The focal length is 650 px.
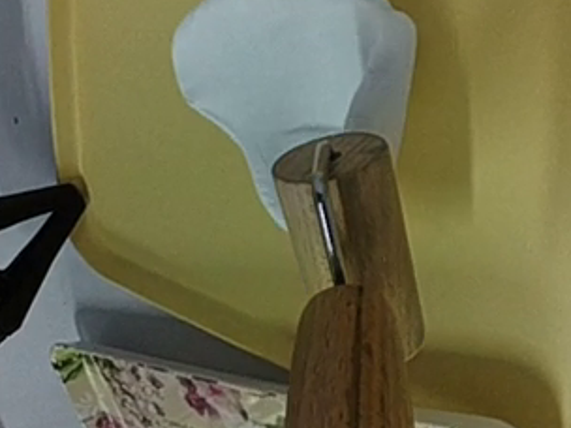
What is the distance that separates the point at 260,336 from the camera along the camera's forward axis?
0.965 feet

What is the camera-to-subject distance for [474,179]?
0.211m

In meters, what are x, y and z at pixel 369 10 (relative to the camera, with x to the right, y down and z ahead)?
(0.025, -0.063, 0.192)

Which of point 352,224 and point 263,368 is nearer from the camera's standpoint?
point 352,224

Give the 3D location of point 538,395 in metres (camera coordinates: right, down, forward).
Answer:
(0.094, 0.068, 0.224)

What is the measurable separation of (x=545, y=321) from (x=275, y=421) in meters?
0.135

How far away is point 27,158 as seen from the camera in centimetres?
36.7

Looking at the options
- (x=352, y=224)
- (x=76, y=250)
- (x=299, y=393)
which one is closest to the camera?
(x=299, y=393)

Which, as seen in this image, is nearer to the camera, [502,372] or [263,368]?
[502,372]

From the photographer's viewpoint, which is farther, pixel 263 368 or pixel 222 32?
pixel 263 368

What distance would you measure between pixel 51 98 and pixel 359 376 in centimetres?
25.9

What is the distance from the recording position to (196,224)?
11.70 inches

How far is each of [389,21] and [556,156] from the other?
68 mm

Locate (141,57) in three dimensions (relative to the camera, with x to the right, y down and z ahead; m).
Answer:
(-0.065, -0.070, 0.281)

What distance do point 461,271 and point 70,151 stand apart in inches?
8.31

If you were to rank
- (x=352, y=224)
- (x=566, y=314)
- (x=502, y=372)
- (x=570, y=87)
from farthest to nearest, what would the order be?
(x=502, y=372) > (x=566, y=314) > (x=570, y=87) > (x=352, y=224)

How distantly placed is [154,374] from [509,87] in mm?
236

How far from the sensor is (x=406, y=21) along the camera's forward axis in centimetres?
19.7

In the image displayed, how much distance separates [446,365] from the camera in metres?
0.243

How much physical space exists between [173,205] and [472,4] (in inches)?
6.64

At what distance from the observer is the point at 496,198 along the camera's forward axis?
0.209 meters

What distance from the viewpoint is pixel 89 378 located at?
1.265 ft

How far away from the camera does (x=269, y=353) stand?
292 millimetres
